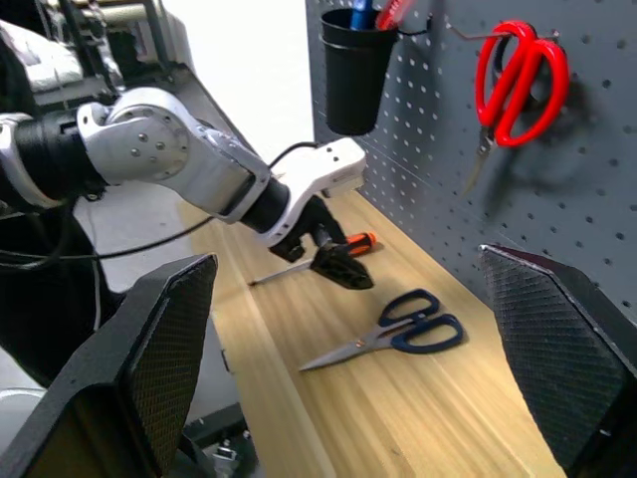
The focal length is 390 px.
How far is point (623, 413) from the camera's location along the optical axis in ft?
0.201

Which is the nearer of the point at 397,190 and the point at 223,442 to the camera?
the point at 397,190

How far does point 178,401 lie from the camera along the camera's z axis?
75mm

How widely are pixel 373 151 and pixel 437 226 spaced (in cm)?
15.9

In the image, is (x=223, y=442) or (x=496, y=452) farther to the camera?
(x=223, y=442)

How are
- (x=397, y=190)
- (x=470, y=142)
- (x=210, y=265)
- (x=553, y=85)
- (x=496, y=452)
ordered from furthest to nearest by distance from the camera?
(x=397, y=190)
(x=470, y=142)
(x=496, y=452)
(x=553, y=85)
(x=210, y=265)

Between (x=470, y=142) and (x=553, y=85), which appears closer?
(x=553, y=85)

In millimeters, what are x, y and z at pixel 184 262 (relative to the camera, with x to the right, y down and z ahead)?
(-31, 6, 92)

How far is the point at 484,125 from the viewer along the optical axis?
1.074 ft

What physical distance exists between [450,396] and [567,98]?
268 millimetres

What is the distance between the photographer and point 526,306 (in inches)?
3.23

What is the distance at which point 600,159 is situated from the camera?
0.904ft

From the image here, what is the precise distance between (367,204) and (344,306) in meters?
0.225

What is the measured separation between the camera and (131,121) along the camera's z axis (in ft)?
0.860

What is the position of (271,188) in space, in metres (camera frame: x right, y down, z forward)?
(-0.038, -0.042, 0.336)

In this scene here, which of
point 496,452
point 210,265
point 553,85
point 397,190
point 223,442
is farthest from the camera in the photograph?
point 223,442

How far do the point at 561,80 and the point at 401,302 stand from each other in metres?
0.278

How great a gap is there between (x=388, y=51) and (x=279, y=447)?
392mm

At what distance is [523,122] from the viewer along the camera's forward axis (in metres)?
0.317

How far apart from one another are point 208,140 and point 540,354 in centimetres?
26.7

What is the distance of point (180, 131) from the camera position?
275 mm

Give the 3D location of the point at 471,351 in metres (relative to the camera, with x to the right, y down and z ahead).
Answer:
(0.160, 0.116, 0.400)

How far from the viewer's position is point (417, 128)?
46.0 cm
